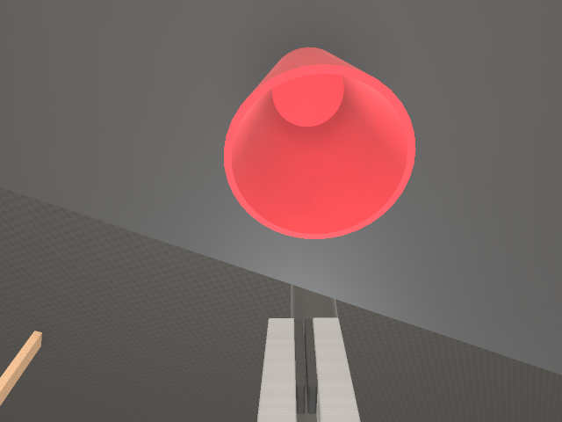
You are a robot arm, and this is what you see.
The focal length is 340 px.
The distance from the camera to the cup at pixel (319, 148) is 21.5 centimeters.
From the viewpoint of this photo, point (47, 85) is 23.2 centimeters away.
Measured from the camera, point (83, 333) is 189.2 centimeters away.
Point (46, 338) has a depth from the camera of 192.4 centimeters.
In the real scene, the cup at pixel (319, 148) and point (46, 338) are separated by 229.9 centimeters, point to point.
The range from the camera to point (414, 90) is 22.8 centimeters.
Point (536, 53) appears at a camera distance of 21.3 centimeters.
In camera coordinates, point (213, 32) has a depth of 21.2 centimeters.
